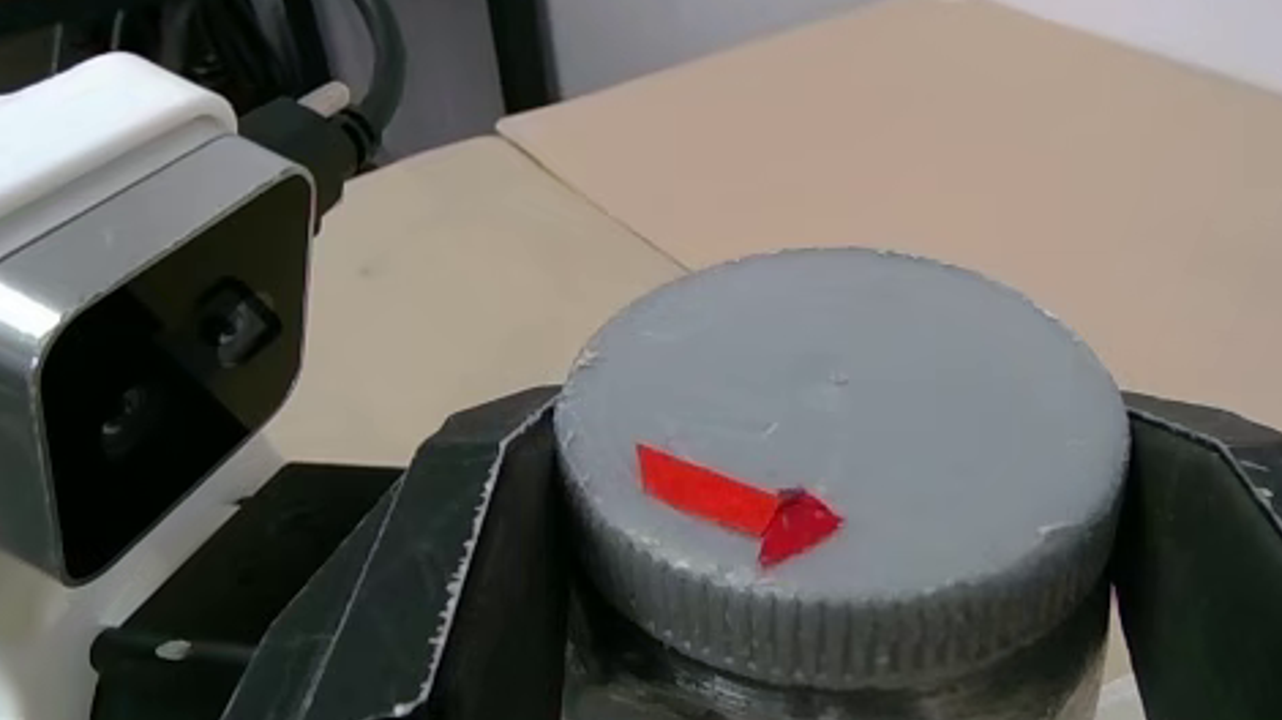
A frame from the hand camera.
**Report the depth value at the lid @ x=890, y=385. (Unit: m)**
About 0.090 m from the camera.

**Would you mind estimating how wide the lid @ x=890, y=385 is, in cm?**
The lid @ x=890, y=385: about 4.3 cm.

